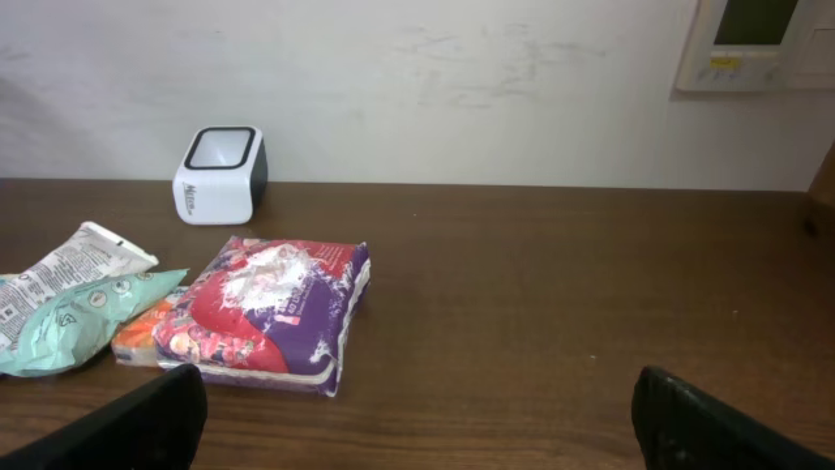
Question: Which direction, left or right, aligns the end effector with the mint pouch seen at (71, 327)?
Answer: Left

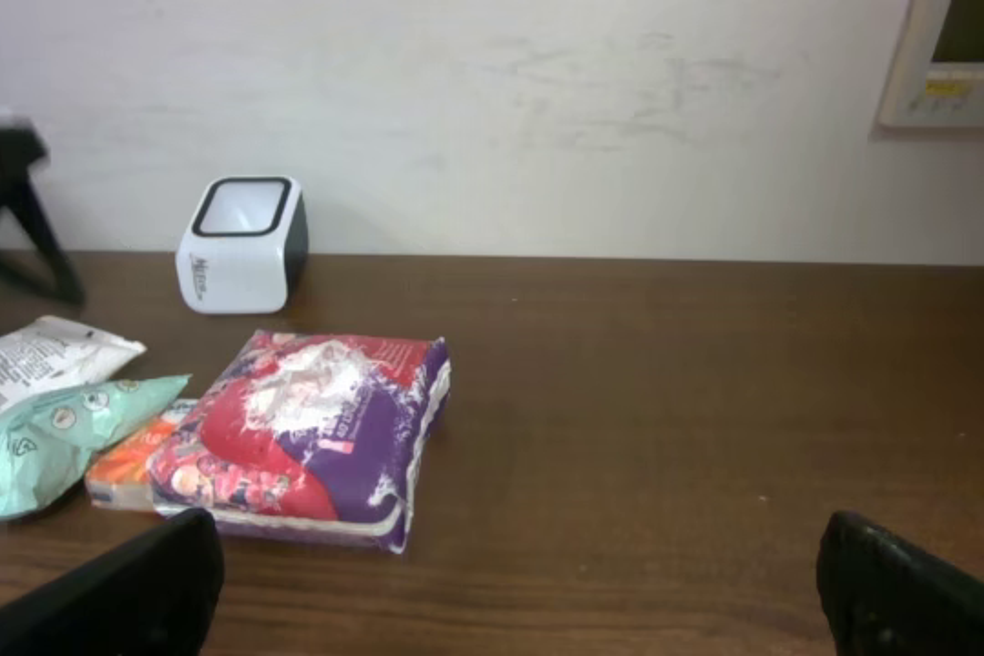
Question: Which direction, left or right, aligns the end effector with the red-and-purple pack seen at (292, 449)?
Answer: Left

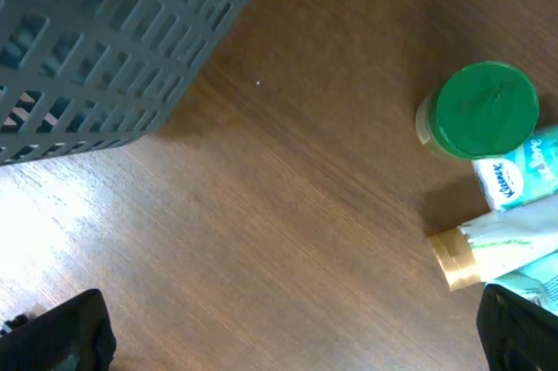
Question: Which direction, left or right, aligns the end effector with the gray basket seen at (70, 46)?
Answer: Left

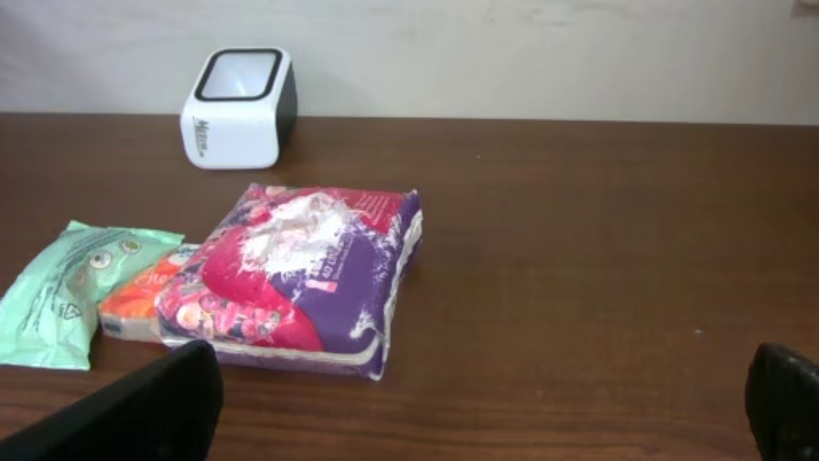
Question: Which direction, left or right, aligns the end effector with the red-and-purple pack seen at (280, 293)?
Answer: Left

